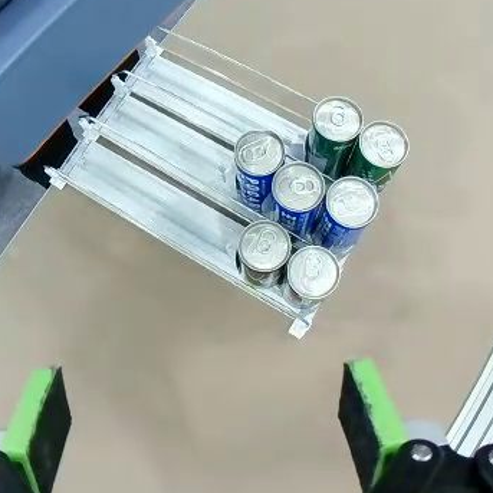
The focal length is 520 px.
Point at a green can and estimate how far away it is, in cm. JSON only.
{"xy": [335, 118], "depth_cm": 51.0}
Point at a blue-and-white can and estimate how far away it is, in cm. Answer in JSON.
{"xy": [351, 204], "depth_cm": 48.2}
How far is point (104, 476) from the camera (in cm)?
56.4
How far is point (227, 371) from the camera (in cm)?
58.8
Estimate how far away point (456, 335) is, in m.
0.570
